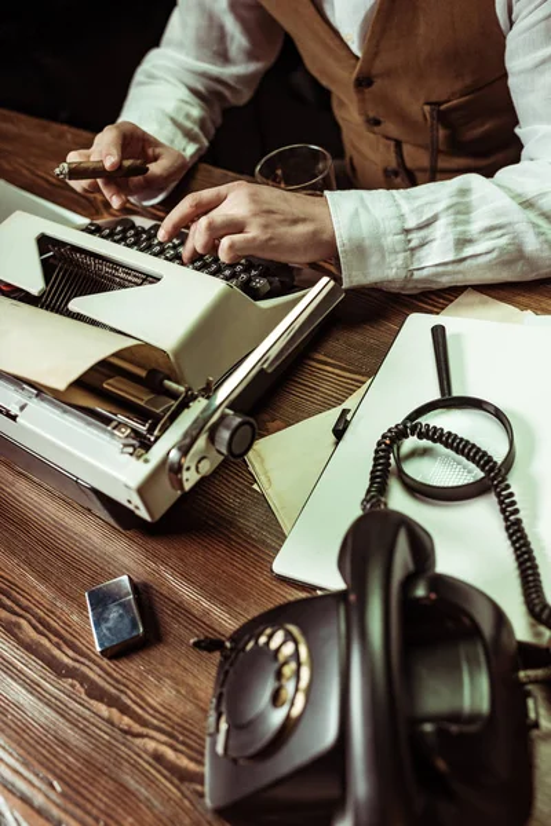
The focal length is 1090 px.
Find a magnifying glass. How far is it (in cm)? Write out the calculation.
Position in the image: (462, 421)
Edges: (444, 326), (448, 501)
Apparent size = √((448 − 444)² + (501 − 326)²) = 175 px
Real size ≈ 14.6 cm
Depth = focal length × real size / apparent size = 1090 × 14.6 / 175 = 90.9 cm
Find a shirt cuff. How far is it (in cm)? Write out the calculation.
Position in the image: (369, 238)
Edges: (353, 190), (389, 289)
Apparent size = √((389 − 353)² + (289 − 190)²) = 105 px
Real size ≈ 10.2 cm
Depth = focal length × real size / apparent size = 1090 × 10.2 / 105 = 105.9 cm
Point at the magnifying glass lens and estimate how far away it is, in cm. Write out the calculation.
Position in the image: (445, 459)
Edges: (405, 471), (502, 424)
Apparent size = √((502 − 405)² + (471 − 424)²) = 108 px
Real size ≈ 9.0 cm
Depth = focal length × real size / apparent size = 1090 × 9.0 / 108 = 90.8 cm
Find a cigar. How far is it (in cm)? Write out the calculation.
Position in the image: (99, 170)
Edges: (54, 171), (148, 168)
Apparent size = √((148 − 54)² + (171 − 168)²) = 94 px
Real size ≈ 10.0 cm
Depth = focal length × real size / apparent size = 1090 × 10.0 / 94 = 116.0 cm
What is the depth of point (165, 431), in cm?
86.2
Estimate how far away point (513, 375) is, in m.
0.95
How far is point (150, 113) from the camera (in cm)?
136.2
